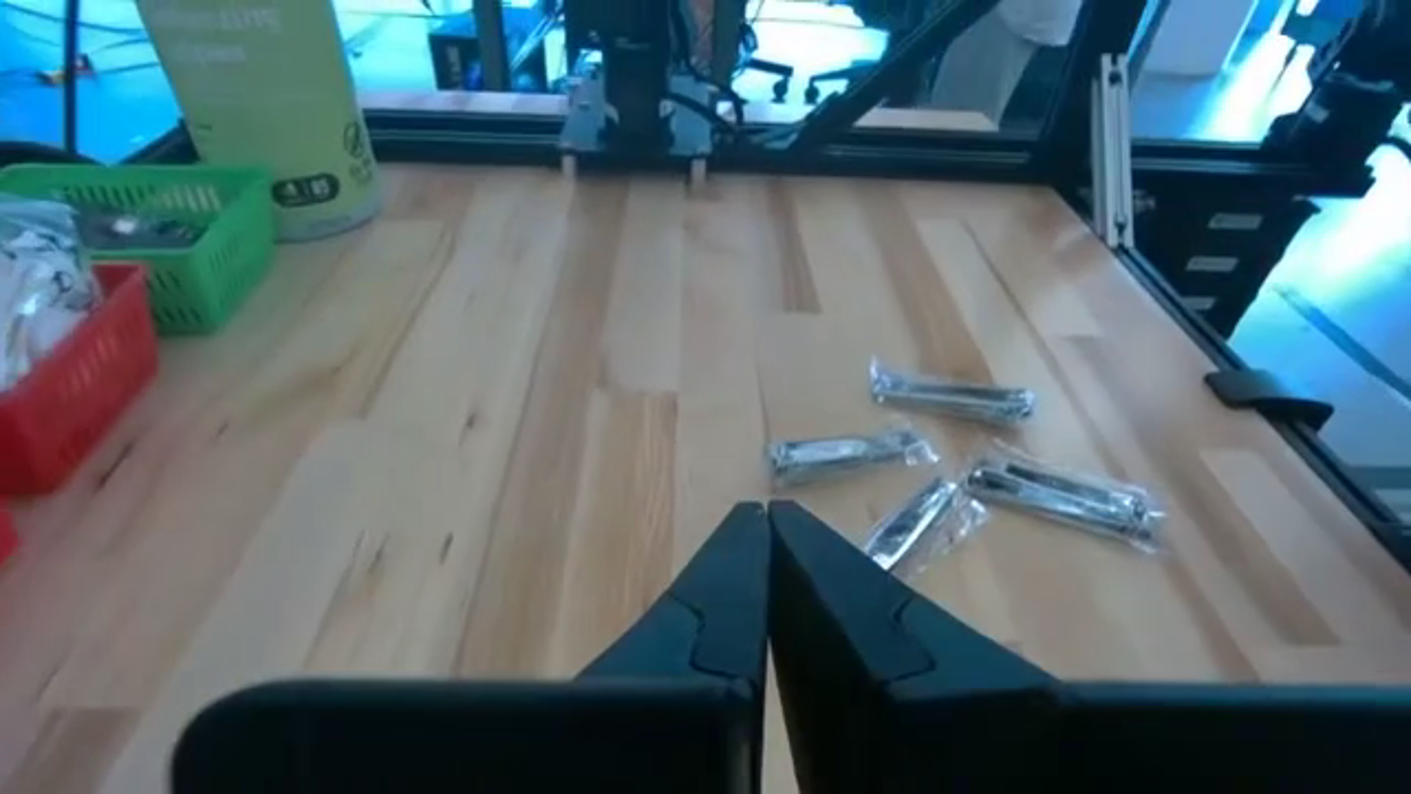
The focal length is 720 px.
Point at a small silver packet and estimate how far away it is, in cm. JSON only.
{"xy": [986, 404], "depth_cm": 37.0}
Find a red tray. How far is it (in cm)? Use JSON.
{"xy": [60, 406], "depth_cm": 29.9}
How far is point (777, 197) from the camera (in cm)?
57.5
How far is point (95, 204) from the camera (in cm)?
43.8
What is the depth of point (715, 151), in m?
0.604
